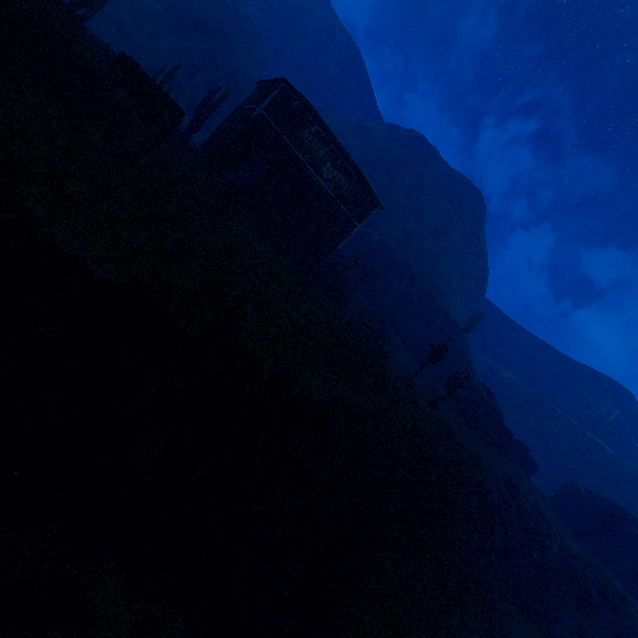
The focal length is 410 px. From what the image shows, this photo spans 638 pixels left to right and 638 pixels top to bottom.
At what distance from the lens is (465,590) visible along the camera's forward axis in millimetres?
17726

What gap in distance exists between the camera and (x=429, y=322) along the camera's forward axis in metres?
43.4

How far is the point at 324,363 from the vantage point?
16871 millimetres

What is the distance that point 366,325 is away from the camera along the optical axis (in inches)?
1144

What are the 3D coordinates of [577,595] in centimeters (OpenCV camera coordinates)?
(1715, 1828, 2562)

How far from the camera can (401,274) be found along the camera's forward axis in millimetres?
45495

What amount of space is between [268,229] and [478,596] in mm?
22386

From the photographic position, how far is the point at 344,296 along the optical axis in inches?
1199

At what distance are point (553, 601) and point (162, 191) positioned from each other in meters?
32.4

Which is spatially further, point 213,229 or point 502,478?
point 502,478

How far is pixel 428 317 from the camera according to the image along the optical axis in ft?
143

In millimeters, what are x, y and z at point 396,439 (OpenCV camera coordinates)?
(3481, 5325, 17746)

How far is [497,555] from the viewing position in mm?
24232

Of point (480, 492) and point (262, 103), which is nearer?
point (480, 492)

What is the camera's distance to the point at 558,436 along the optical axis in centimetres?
6092

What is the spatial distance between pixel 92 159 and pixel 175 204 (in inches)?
122

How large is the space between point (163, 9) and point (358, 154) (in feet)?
97.5

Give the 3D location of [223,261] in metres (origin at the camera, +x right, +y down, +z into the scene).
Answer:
(-3.57, -2.19, 15.91)

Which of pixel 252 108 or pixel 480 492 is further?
pixel 252 108

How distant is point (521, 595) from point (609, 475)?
4074 centimetres

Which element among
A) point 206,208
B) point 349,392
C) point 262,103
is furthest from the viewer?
point 262,103

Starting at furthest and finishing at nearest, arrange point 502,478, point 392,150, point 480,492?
point 392,150
point 502,478
point 480,492

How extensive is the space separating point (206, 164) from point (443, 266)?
41289 mm
